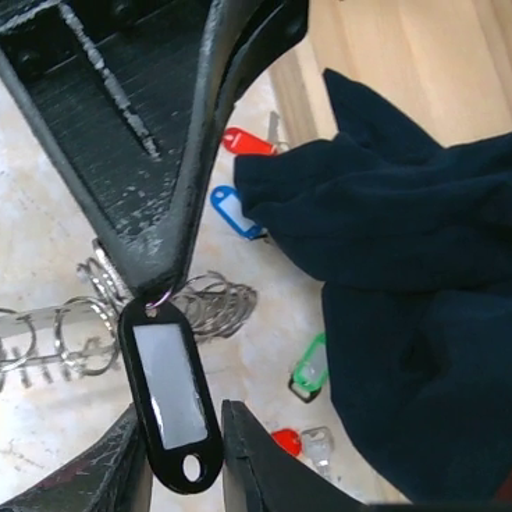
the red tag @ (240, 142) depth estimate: 17 in
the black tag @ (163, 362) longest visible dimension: 2 in
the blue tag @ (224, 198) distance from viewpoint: 17 in
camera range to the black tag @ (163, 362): 5 in
